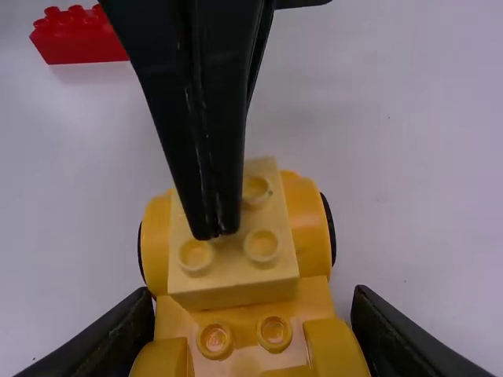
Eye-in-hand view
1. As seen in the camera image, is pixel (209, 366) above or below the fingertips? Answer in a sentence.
Pixel (209, 366) appears below the fingertips in the camera image.
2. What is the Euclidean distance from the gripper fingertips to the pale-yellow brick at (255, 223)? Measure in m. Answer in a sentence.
The pale-yellow brick at (255, 223) lies roughly 0.031 metres from the fingertips.
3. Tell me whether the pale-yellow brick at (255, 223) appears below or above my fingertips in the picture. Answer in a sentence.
The pale-yellow brick at (255, 223) appears above the fingertips in the picture.
